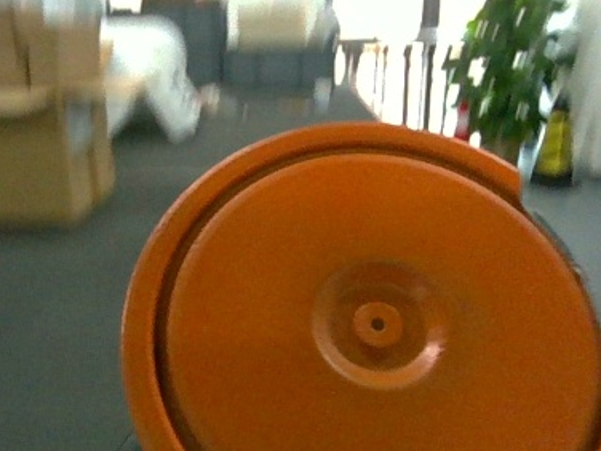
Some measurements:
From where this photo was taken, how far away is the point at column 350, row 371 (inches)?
about 2.6 inches
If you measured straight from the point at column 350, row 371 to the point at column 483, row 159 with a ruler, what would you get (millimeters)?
about 27 millimeters
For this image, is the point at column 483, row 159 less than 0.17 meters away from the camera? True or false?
true
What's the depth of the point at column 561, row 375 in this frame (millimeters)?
about 68 millimeters
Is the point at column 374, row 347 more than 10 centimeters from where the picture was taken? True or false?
false
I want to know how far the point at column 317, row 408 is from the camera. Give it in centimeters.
about 6.6 centimeters
